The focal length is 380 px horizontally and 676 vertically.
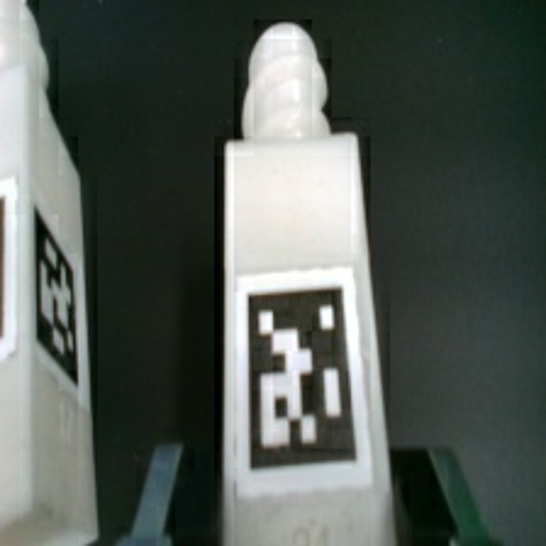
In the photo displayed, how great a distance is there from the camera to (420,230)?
0.119 metres

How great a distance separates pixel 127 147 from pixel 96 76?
2.2 centimetres

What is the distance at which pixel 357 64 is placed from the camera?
13.5 cm

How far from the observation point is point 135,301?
11.2 centimetres

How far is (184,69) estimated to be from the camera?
13.4 cm

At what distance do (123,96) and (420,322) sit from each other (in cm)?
10.4

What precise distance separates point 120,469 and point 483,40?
0.142 metres

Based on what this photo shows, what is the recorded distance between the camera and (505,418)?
0.104 meters

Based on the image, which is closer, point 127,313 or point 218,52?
point 127,313

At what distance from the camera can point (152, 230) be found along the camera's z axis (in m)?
0.118

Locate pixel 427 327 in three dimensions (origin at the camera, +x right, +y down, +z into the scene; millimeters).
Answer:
(43, 10, 111)

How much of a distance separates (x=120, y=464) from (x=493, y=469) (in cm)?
9.7

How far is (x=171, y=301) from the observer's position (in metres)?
0.112

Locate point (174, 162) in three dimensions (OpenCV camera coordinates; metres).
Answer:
(-0.033, -0.019, 0.124)

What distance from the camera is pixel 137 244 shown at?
0.117 m

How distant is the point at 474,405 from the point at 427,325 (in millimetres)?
17

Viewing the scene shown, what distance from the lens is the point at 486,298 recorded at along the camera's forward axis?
113 millimetres

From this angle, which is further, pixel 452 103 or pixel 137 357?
pixel 452 103

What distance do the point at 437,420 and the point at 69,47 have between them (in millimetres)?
138

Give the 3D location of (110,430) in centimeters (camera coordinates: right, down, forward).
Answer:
(-4.4, 2.4, 10.2)
